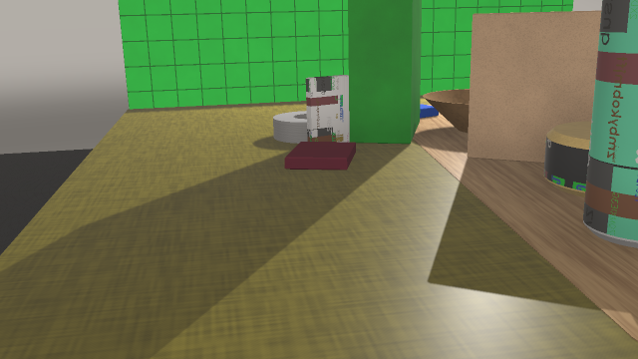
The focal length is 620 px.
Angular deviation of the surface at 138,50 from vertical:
0°
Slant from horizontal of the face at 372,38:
90°
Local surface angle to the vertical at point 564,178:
0°
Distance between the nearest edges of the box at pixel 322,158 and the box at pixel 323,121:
0.7 inches
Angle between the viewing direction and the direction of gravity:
75°
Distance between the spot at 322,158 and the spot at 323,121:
3.4 inches
